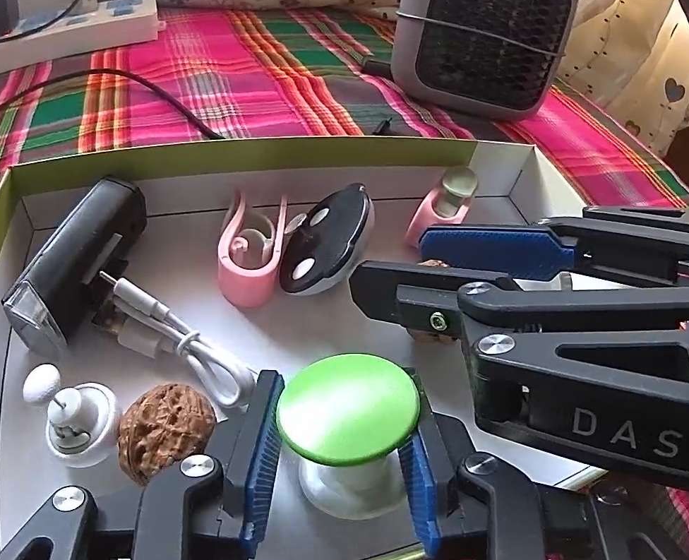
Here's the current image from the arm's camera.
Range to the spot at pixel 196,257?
Depth: 159 millimeters.
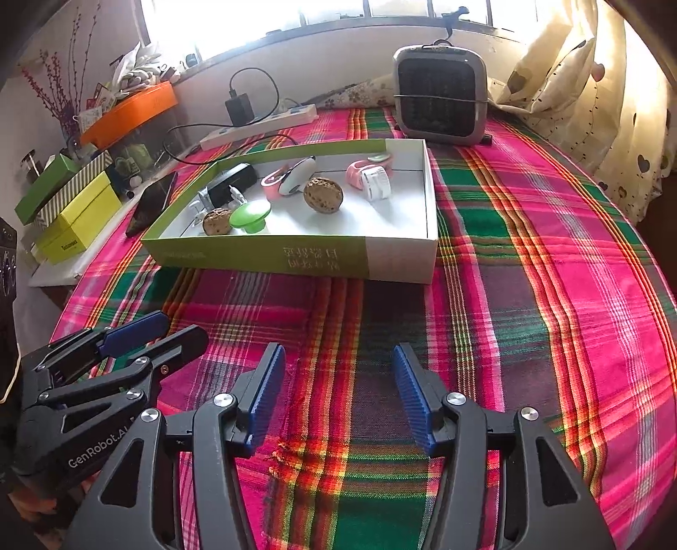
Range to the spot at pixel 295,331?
Depth: 146 millimeters.
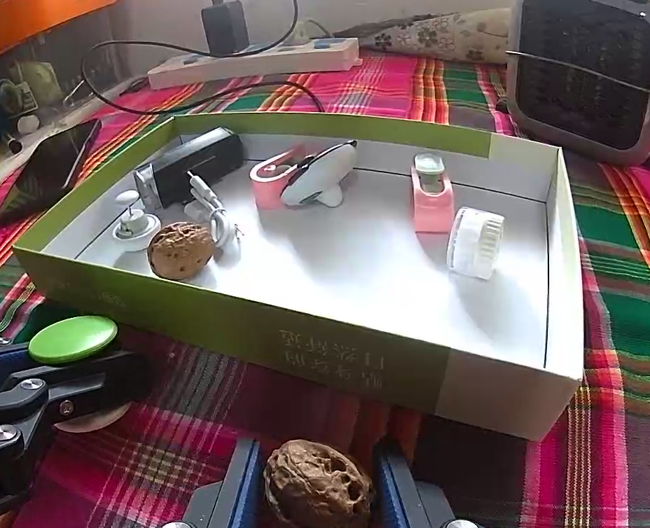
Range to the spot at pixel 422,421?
Depth: 129 millimeters.
